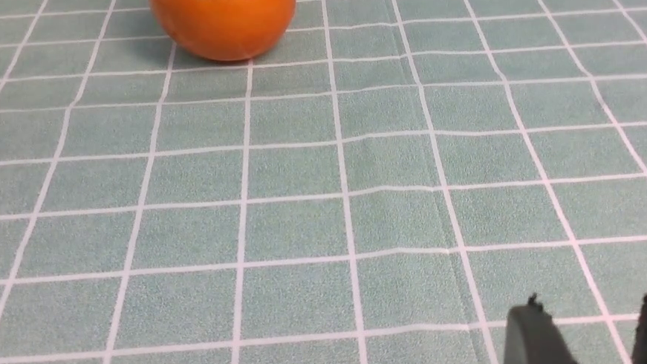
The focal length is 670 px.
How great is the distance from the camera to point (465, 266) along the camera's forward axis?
0.28 meters

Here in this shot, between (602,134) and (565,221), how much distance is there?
70mm

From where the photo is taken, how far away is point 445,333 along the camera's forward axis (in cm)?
25.8

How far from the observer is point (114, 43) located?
1.425 ft

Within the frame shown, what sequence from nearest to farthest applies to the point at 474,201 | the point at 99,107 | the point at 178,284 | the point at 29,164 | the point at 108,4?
the point at 178,284
the point at 474,201
the point at 29,164
the point at 99,107
the point at 108,4

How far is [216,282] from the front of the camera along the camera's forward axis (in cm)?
28.2

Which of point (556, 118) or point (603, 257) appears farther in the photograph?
point (556, 118)

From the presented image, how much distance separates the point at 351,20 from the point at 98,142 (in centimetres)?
18.4

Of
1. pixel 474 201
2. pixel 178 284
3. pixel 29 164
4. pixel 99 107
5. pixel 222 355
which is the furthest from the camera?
pixel 99 107

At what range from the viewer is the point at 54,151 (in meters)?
0.35

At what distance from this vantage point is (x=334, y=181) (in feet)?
1.07

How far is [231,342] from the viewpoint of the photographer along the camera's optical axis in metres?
0.26

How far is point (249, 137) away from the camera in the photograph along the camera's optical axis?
356mm

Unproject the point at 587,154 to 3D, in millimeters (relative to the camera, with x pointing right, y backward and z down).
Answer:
(130, -332, -13)

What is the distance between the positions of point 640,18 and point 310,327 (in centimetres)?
30.9

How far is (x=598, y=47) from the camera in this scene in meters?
0.41

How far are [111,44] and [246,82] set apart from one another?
0.10 metres

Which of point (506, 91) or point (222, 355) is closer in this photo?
point (222, 355)

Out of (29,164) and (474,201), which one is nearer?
(474,201)

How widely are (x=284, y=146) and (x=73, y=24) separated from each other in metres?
0.20

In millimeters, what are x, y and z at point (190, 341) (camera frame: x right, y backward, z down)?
(-51, -261, 62)

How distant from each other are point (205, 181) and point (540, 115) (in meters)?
0.18

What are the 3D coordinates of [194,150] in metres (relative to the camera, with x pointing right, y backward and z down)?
(-0.066, -0.349, -0.016)
